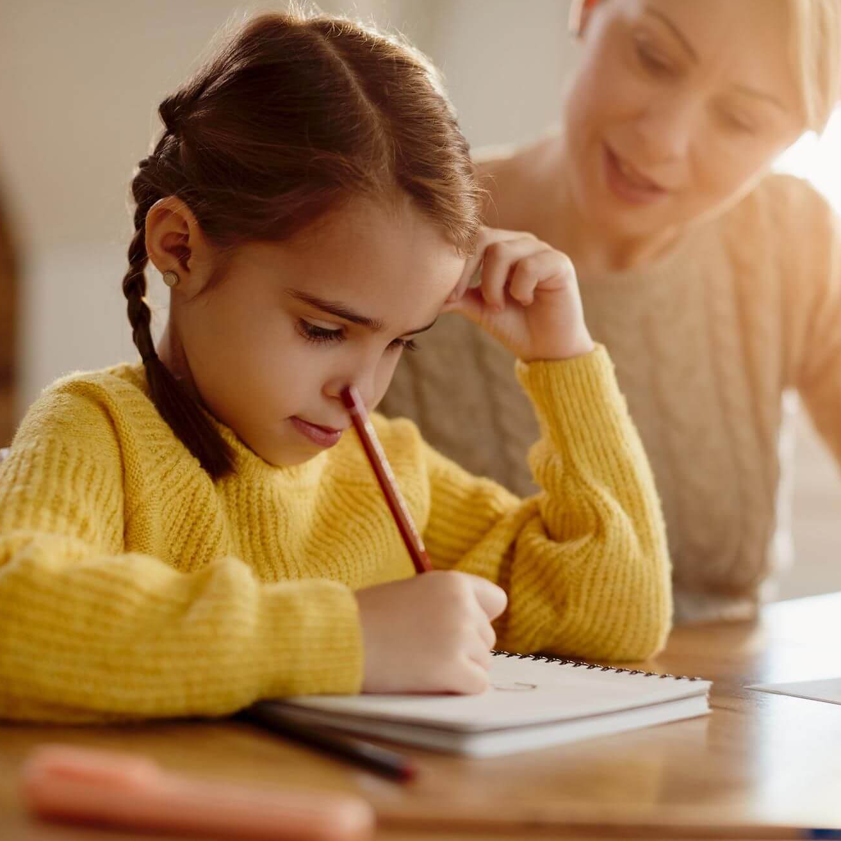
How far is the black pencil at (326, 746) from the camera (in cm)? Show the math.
Edge pixels: (245, 709), (415, 775)
True span across the line of sight ≈ 8.9 cm
Span in the image = √((415 - 245)² + (775 - 709)²) = 182 px
Focal length ≈ 1170 px
Distance from the camera = focal length × true span / span in the image = 1170 × 8.9 / 182 = 57.2 cm
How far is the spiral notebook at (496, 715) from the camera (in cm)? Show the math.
Edge pixels: (270, 704), (709, 682)
True span across the line of sight ≈ 24.6 cm
Span in the image = √((709 - 270)² + (704 - 682)²) = 440 px
Distance from the camera = focal length × true span / span in the image = 1170 × 24.6 / 440 = 65.4 cm
